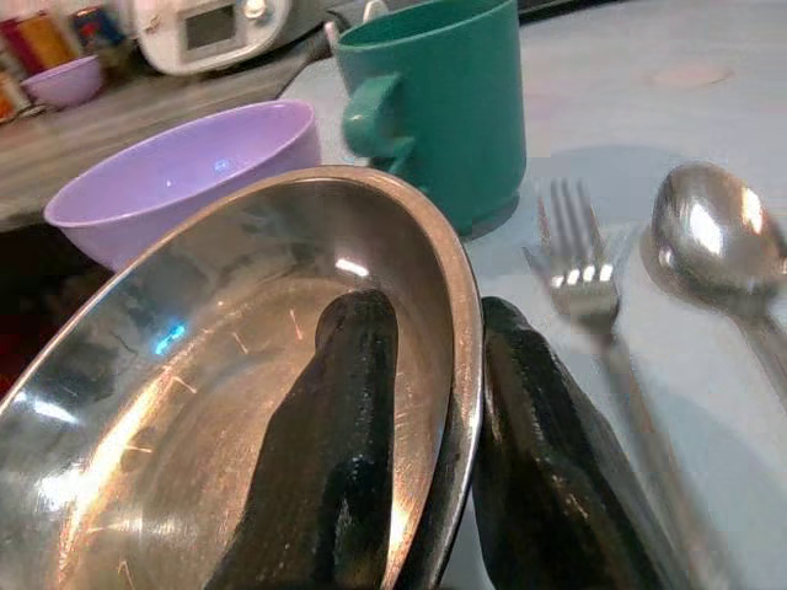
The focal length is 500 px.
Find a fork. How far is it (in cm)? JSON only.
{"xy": [578, 273], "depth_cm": 18.4}
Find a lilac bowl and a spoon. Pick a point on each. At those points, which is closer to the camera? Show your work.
Lilac bowl: pixel (135, 196), depth ≈ 28.3 cm
Spoon: pixel (719, 248), depth ≈ 15.8 cm
Compare the depths: 15.8 < 28.3
Closer to the camera: spoon
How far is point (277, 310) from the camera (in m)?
0.173
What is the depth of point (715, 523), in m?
0.113
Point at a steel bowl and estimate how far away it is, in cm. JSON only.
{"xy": [132, 424], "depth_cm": 16.9}
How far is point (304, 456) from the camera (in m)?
0.059
